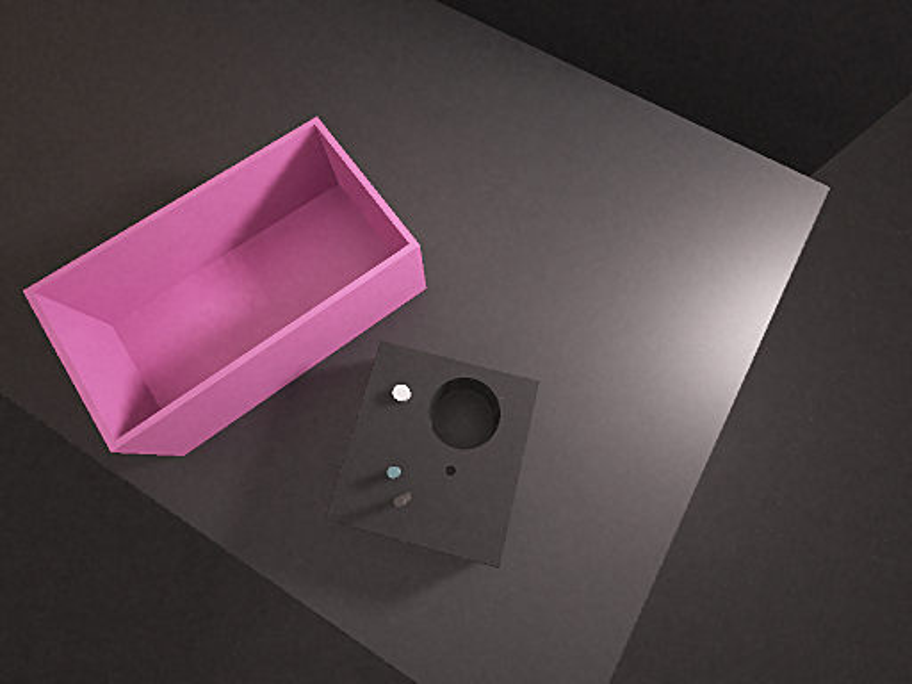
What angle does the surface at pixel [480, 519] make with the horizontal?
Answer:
0 degrees
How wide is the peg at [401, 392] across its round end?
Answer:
12 mm
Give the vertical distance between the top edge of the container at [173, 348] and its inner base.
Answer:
82 mm
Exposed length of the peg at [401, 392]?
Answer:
9 mm
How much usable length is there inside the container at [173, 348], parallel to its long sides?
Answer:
244 mm
